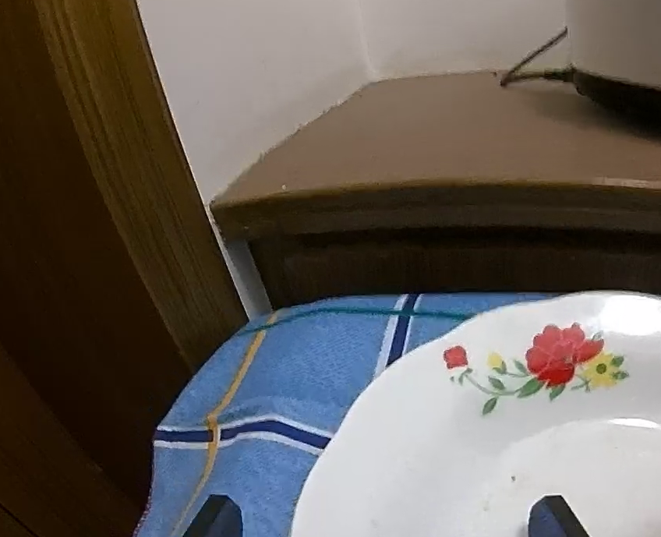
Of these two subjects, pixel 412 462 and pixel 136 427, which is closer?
pixel 412 462

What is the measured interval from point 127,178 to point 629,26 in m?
0.315

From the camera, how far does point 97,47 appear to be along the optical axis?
0.660ft

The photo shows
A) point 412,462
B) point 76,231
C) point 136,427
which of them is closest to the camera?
point 412,462

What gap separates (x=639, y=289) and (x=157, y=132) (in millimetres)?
282

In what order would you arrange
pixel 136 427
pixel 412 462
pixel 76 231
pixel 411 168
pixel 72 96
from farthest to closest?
pixel 136 427
pixel 411 168
pixel 76 231
pixel 72 96
pixel 412 462

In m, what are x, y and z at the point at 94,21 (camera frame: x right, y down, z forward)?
(-0.118, -0.130, 0.196)

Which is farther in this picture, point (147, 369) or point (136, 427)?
point (136, 427)

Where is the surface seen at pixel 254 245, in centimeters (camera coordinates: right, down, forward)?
(-5.1, -1.6, 32.0)

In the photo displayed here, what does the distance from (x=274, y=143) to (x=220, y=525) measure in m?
0.330

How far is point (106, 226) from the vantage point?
22.6cm

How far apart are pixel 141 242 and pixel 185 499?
0.130m

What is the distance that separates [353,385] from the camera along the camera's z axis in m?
0.190

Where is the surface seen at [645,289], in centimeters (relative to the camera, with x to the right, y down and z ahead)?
(17.9, 0.4, 23.3)

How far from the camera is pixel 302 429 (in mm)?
174

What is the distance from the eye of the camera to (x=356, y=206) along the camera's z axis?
273mm

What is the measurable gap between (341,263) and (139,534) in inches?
7.63

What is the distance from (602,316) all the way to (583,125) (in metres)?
0.215

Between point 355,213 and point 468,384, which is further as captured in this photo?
point 355,213

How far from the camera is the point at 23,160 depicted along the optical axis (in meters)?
0.218

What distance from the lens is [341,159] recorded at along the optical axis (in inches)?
12.45

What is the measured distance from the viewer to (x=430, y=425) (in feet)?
0.434

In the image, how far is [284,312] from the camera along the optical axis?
10.66 inches
